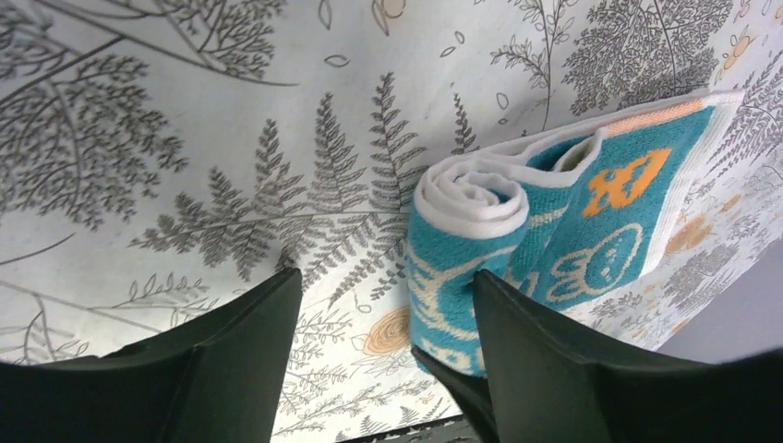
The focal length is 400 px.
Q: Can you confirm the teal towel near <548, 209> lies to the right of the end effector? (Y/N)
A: Y
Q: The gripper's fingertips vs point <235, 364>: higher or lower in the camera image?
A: higher
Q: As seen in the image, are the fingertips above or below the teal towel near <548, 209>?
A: below
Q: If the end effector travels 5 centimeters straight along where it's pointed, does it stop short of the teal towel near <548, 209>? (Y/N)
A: N
